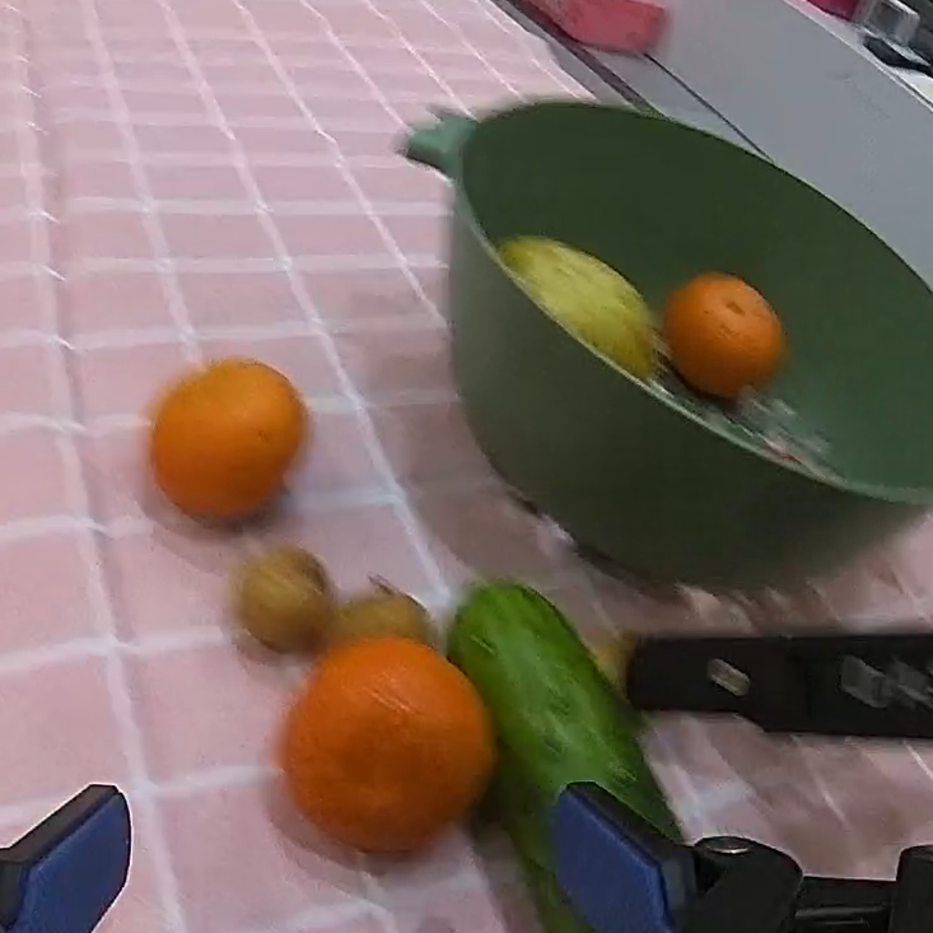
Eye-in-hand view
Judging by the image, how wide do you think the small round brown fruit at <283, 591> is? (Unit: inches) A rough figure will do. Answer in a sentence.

From the image, the width of the small round brown fruit at <283, 591> is estimated at 1 in.

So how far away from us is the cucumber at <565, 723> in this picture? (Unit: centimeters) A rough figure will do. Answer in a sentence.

Seen from the camera, the cucumber at <565, 723> lies at a depth of 21 cm.

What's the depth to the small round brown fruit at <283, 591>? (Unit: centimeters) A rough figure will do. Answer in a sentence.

Looking through the camera, the small round brown fruit at <283, 591> is about 23 cm away.

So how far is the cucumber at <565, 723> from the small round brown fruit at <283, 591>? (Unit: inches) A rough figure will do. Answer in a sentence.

The distance separating the cucumber at <565, 723> and the small round brown fruit at <283, 591> is roughly 3 in.

